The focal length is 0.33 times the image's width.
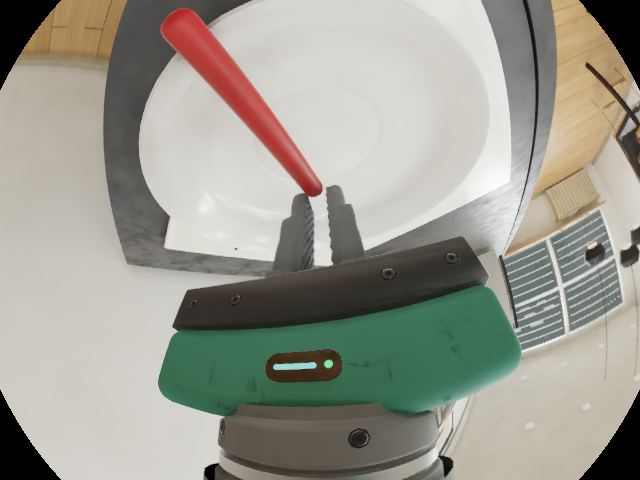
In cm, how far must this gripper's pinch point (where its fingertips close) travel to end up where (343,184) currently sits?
9.4

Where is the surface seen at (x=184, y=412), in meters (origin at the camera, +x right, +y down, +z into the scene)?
(-0.346, 0.441, 0.336)

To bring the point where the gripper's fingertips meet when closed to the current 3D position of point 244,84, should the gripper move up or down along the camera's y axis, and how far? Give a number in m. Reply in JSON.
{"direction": "up", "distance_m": 0.028}

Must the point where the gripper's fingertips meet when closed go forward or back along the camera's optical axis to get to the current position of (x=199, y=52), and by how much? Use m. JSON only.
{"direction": "back", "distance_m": 0.110}

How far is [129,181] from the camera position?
0.174 meters

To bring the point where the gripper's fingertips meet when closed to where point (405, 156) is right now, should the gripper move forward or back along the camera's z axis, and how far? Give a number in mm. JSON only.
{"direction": "forward", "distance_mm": 40}

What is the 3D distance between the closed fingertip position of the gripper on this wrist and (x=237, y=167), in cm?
8.7

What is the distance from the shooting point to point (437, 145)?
16.2cm

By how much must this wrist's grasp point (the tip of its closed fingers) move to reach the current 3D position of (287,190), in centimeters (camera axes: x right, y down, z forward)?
(-3.5, -2.6, 7.6)

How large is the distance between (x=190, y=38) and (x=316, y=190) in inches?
4.21

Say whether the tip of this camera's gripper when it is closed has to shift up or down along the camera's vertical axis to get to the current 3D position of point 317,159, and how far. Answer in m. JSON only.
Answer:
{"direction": "up", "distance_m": 0.050}

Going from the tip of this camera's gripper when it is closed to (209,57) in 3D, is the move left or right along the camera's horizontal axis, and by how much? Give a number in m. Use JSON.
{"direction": "left", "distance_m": 0.035}

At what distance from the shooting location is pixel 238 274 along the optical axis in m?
0.608

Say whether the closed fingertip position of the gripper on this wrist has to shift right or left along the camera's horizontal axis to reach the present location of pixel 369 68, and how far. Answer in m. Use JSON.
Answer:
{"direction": "right", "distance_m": 0.032}

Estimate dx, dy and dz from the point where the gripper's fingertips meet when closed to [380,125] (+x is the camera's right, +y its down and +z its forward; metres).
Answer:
(0.053, -0.072, 0.011)

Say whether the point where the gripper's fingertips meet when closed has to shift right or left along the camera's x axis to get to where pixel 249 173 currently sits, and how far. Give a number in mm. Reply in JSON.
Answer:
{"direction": "left", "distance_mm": 67}

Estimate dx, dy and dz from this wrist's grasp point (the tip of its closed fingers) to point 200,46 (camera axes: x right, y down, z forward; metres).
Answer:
(-0.037, -0.032, -0.111)

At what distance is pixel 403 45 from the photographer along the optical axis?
0.078 meters
